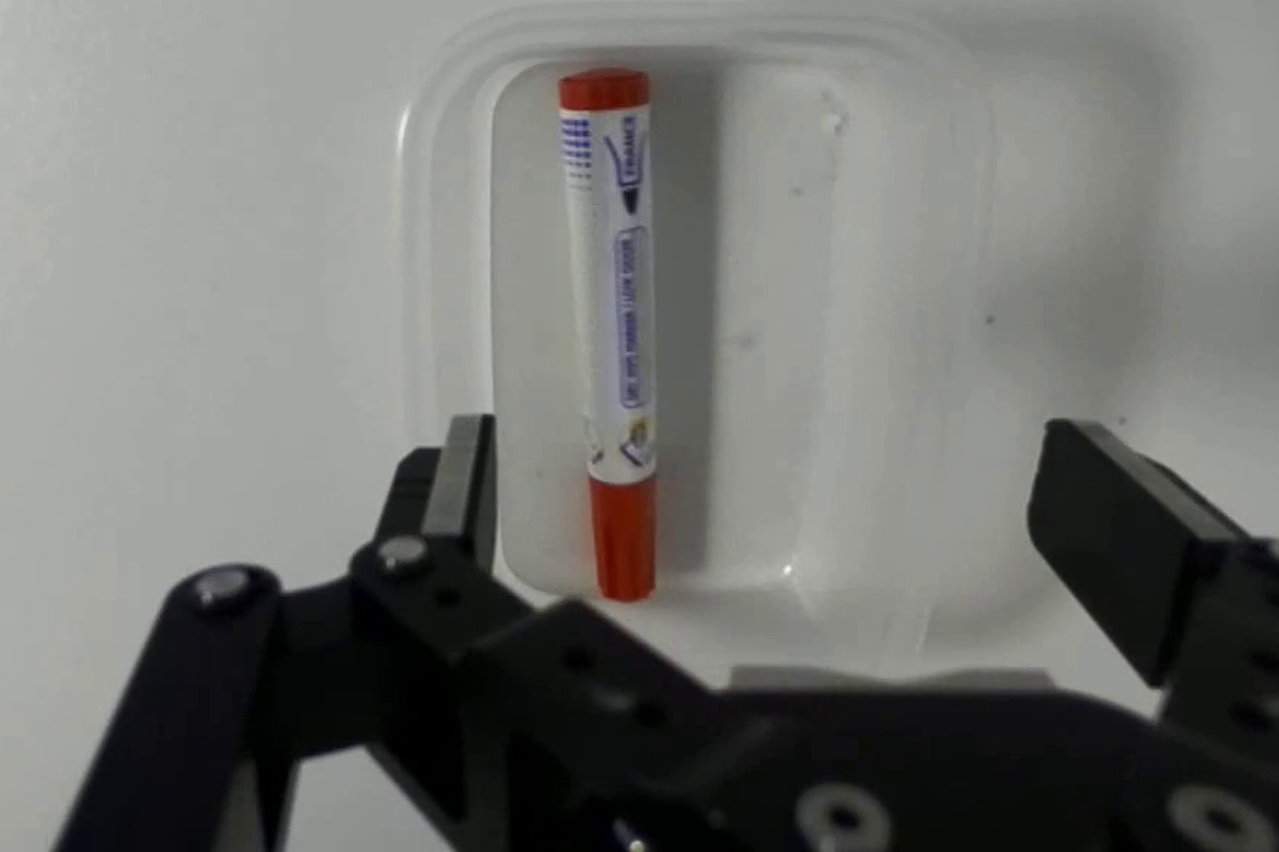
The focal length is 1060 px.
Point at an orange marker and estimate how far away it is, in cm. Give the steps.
Pixel: (619, 301)
Edges: (578, 336), (654, 334)
Span in pixels = sqrt((654 - 578)^2 + (336 - 334)^2) = 76 px
Physical span: about 1.8 cm
Depth = focal length * physical span / span in pixels = 1060 * 1.8 / 76 = 25.1 cm
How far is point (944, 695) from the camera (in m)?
0.090
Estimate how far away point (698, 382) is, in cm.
26.8
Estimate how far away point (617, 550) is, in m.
0.269
